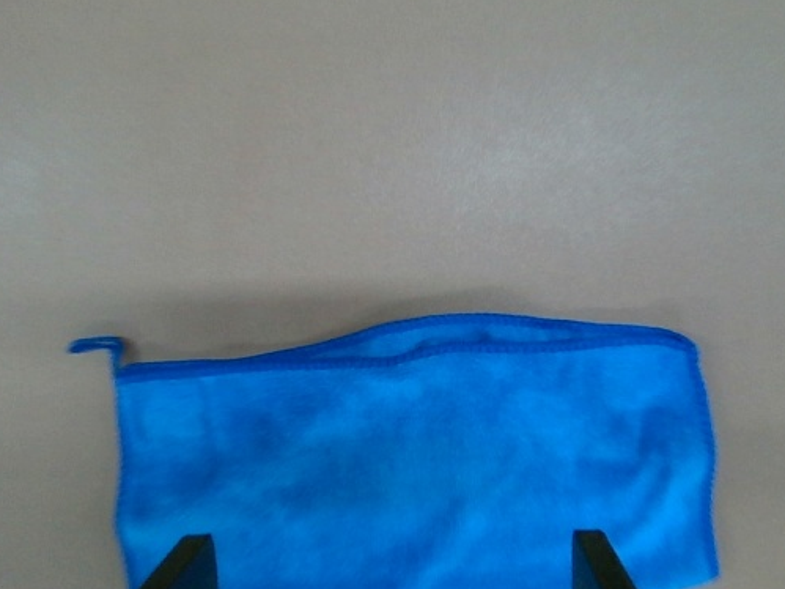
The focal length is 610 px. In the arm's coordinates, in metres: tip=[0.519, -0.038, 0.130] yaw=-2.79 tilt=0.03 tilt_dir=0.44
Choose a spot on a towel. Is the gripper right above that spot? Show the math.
Towel: pixel (408, 468)
Going straight down, the gripper lands at: (417, 411)
Error right in the picture ~ -0.005 m
Error up in the picture ~ -0.029 m
Picture right, in the arm's axes = (cos(yaw), sin(yaw)) = (cos(-2.79), sin(-2.79)) = (-0.939, -0.344)
Picture up, in the arm's axes = (-sin(yaw), cos(yaw)) = (0.344, -0.939)
Move = error right * picture right + error up * picture up = -0.005 * (-0.939, -0.344) + (-0.029) * (0.344, -0.939) = (-0.005, 0.029) m
Goal = tip + move = (0.519, -0.038) + (-0.005, 0.029) = (0.514, -0.009) m
Length of the move = sqrt((-0.005)**2 + 0.029**2) = 0.029 m
Lined up (within 0.02 m)? 0.029 >= 0.02, so no
